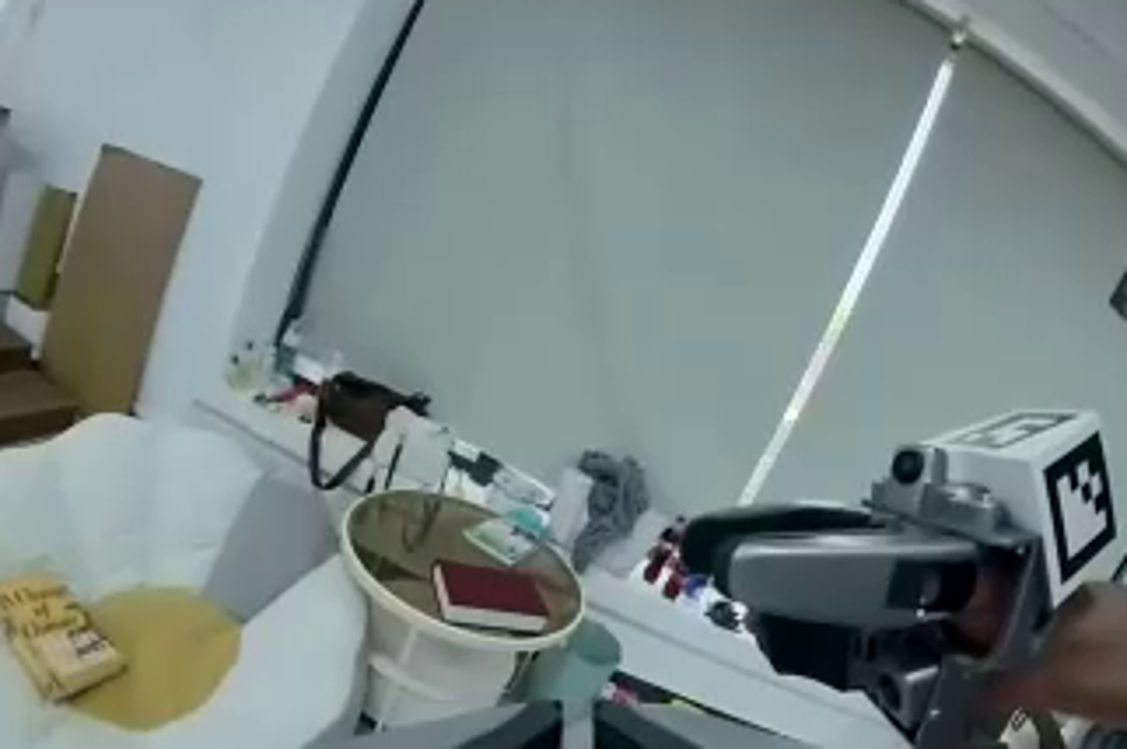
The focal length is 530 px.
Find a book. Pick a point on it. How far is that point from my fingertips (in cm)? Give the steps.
Where the fingertips would meet: pixel (640, 693), depth ≈ 11.0 cm
Book: pixel (477, 596), depth ≈ 101.3 cm
Ahead = object depth - fingertip depth = 101.3 - 11.0 = 90.3 cm
Right of the fingertips ≈ -25.9 cm
Down from the fingertips ≈ 23.7 cm
Straight-line distance = √(ahead² + right² + down²) = √(90.3² + (-25.9)² + 23.7²) = 96.9 cm
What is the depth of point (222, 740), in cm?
70.2
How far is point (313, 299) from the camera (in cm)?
169.3
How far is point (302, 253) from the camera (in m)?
1.66
